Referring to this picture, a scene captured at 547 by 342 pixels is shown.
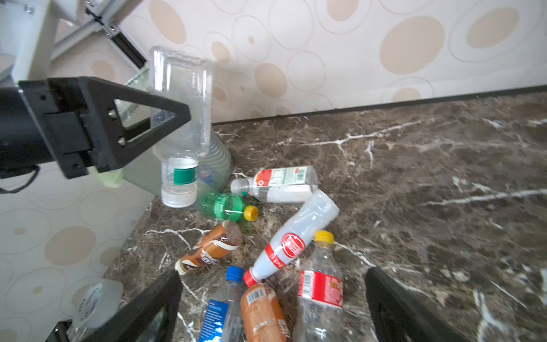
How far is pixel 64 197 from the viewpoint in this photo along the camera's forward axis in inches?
21.35

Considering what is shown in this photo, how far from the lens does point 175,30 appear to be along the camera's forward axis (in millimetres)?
541

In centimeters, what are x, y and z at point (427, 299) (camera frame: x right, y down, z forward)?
(20.3, 15.8, 24.9)

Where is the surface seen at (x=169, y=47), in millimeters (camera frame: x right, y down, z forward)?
(-320, -357, 597)

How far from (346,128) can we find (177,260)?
1.692 ft

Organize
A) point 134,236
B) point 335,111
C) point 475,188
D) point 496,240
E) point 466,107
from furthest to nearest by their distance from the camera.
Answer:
1. point 134,236
2. point 335,111
3. point 466,107
4. point 475,188
5. point 496,240

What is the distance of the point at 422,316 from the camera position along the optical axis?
0.208ft

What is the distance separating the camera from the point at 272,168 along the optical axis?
0.503m

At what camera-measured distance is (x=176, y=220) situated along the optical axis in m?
0.560

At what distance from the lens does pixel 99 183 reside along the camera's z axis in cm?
60.5

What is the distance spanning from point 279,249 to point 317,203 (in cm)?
9.7

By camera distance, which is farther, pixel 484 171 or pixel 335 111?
pixel 335 111

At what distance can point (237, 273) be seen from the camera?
0.346 meters

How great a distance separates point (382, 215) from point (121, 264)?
701 mm

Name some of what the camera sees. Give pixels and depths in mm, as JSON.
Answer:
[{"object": "upturned bottle", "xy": [195, 97], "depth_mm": 197}]

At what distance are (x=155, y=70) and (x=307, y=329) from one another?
32.6 centimetres

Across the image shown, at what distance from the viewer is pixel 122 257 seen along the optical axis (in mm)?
578

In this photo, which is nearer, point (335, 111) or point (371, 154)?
point (371, 154)
